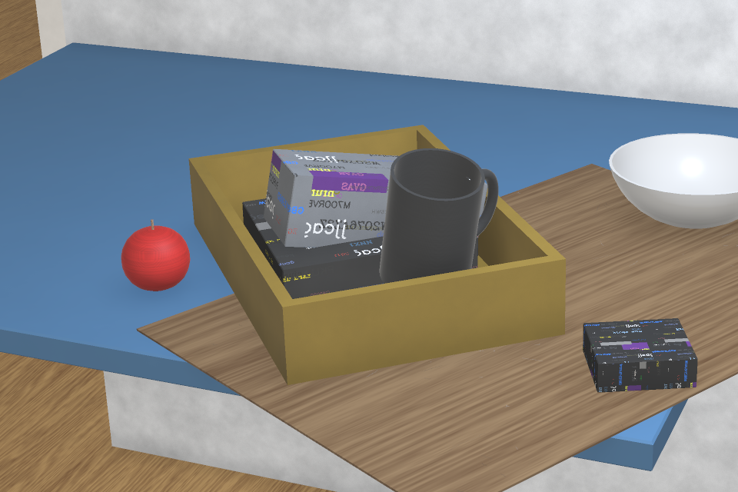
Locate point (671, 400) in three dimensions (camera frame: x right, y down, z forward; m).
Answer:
(0.252, 0.129, 1.385)

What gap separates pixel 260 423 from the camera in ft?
8.338

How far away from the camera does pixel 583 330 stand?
1457 millimetres

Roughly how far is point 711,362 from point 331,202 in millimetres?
374

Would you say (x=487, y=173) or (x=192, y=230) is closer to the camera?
(x=487, y=173)

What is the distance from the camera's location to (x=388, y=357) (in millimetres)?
1453

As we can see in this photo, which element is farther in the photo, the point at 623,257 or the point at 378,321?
the point at 623,257

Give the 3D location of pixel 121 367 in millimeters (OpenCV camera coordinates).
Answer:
(-227, 112, 1520)

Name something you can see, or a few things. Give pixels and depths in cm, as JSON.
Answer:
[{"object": "bowl", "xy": [680, 174], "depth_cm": 179.3}]

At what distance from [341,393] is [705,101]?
2.743 feet

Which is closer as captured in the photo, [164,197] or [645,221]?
[645,221]

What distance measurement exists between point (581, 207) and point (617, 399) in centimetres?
41.7

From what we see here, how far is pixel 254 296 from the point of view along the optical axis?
59.56 inches

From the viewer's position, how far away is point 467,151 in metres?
1.939

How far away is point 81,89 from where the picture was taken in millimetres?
2203

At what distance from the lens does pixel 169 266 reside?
1589mm

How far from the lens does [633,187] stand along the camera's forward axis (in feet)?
5.503

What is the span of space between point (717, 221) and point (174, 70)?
881 mm
